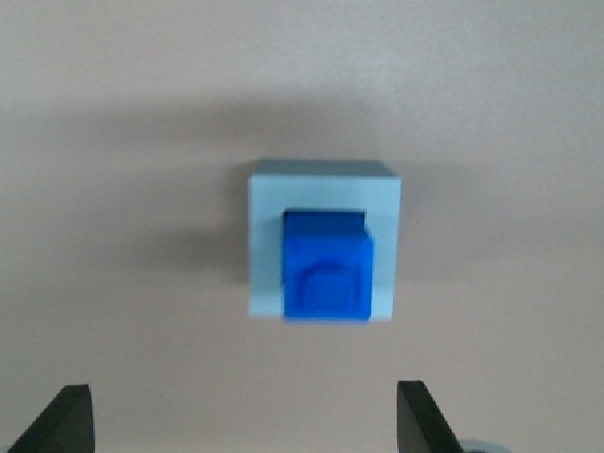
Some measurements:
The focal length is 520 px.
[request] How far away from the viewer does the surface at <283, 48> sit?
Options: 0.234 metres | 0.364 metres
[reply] 0.364 metres
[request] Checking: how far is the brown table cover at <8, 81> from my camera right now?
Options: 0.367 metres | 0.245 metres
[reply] 0.367 metres
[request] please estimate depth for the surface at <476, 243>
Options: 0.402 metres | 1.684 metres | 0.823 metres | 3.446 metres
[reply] 0.402 metres
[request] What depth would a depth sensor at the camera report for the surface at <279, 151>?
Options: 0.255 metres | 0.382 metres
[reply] 0.382 metres
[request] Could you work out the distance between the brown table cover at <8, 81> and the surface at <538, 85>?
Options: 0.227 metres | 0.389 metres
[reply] 0.389 metres
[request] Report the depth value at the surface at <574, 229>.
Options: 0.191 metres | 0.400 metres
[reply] 0.400 metres
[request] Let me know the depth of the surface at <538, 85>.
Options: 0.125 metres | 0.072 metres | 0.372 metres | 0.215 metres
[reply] 0.372 metres
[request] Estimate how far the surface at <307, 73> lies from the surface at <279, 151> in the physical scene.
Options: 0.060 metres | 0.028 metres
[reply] 0.060 metres
